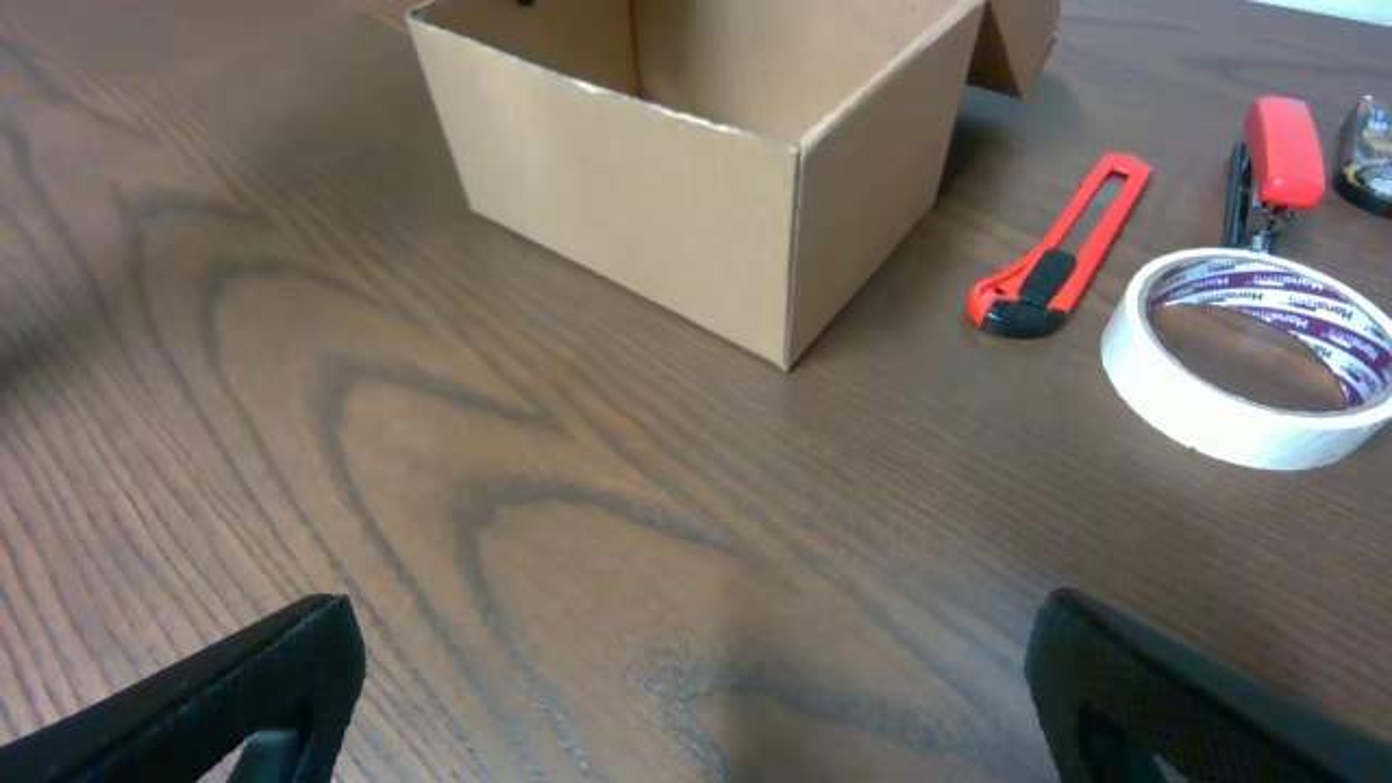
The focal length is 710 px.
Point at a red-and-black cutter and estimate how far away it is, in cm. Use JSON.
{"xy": [1023, 303], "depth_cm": 28.4}
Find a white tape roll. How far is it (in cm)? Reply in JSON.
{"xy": [1258, 436], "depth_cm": 23.2}
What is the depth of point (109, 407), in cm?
29.4
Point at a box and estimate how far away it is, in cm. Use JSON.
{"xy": [699, 140], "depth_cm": 22.3}
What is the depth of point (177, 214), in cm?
38.1
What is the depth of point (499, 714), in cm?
20.6
